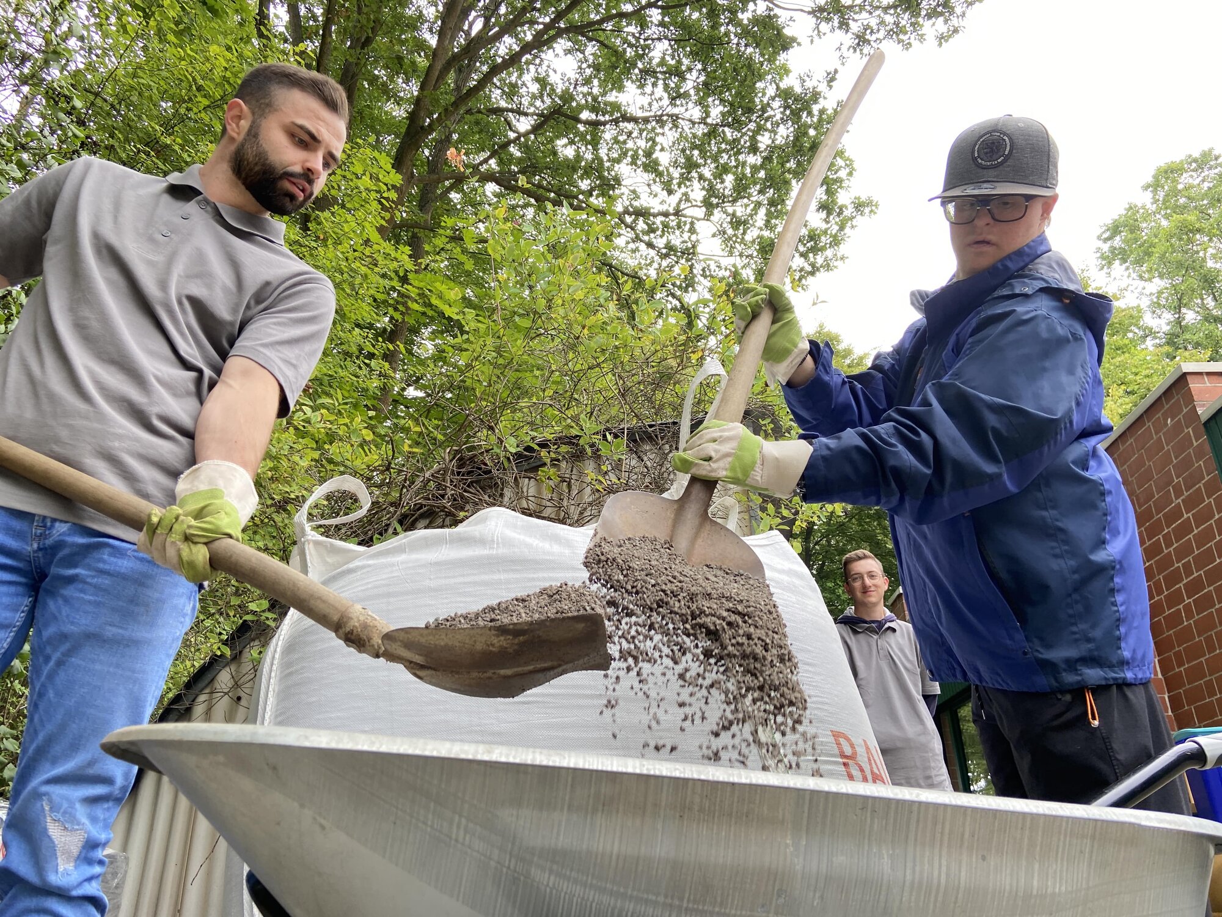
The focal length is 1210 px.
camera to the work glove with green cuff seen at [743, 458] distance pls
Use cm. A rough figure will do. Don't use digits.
two hundred five centimetres
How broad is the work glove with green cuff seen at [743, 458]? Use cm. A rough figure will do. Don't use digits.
ten centimetres
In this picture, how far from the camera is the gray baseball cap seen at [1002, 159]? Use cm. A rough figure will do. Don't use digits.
two hundred eighteen centimetres
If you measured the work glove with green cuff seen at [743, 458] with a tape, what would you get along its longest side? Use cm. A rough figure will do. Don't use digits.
twenty-three centimetres
